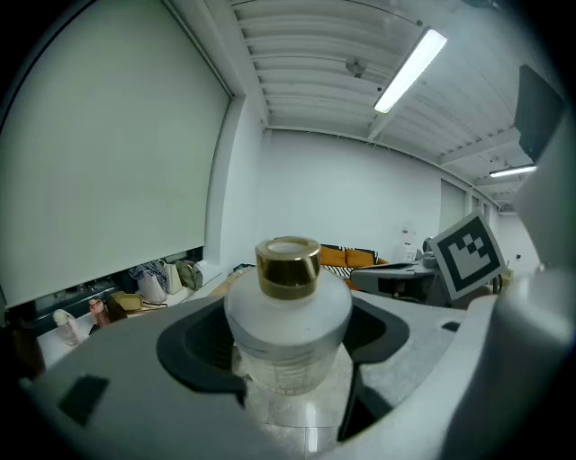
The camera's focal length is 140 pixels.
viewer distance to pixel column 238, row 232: 1.90 m
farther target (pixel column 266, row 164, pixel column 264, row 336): pixel column 266, row 164
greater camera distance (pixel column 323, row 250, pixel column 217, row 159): pixel column 323, row 250
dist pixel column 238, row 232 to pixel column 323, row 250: 1.44 m
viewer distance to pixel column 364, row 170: 2.32 m
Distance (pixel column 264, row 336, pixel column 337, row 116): 2.92 m
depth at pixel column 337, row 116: 1.93 m
